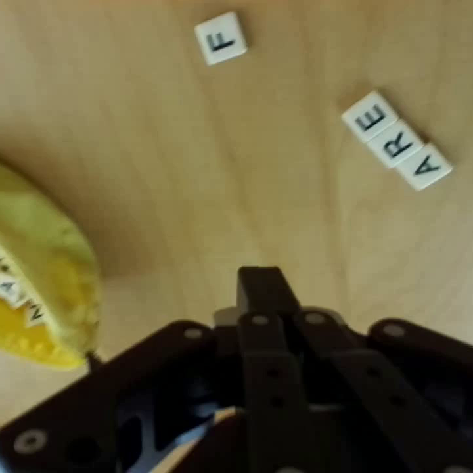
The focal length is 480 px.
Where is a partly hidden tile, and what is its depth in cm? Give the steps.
Pixel: (396, 143)
Edges: (384, 129), (406, 158)
Apparent span = sqrt((406 - 384)^2 + (158 - 129)^2) = 36 px
True span: about 1.8 cm
Depth = focal length * true span / apparent span = 480 * 1.8 / 36 = 24.0 cm
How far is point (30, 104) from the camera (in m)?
0.260
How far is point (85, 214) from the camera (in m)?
0.294
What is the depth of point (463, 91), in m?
0.208
